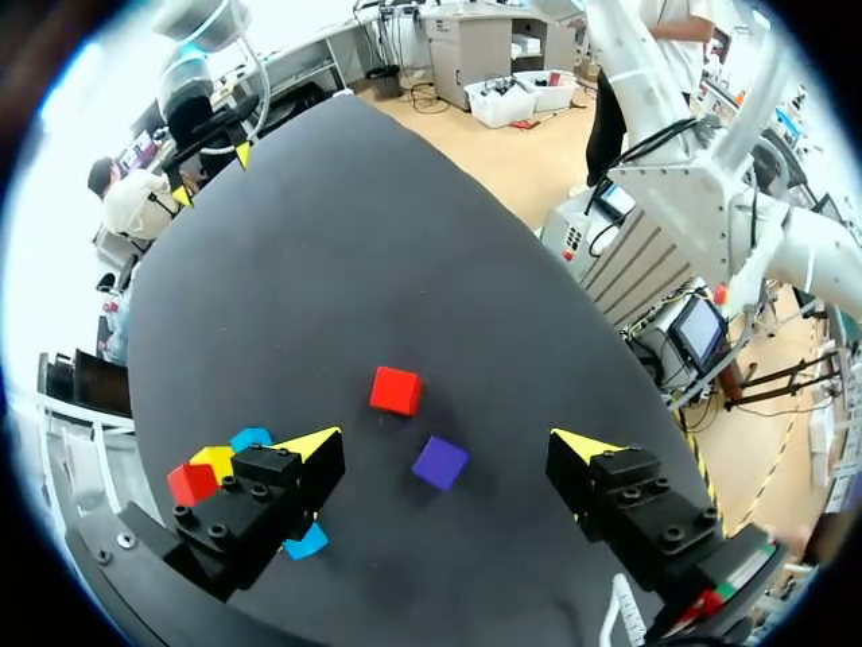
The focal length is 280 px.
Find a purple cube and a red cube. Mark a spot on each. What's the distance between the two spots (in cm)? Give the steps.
Purple cube: at (441, 461), depth ≈ 18.5 cm
Red cube: at (396, 390), depth ≈ 20.5 cm
Offset in the image plane ≈ 5.9 cm
Depth offset = 20.5 - 18.5 = 2.0 cm
Straight-line distance = sqrt(offset in the image plane^2 + depth offset^2) = sqrt(5.9^2 + 2.0^2) = 6.2 cm
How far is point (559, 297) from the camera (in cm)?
24.6
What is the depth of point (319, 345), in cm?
25.3
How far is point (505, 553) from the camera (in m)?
0.180
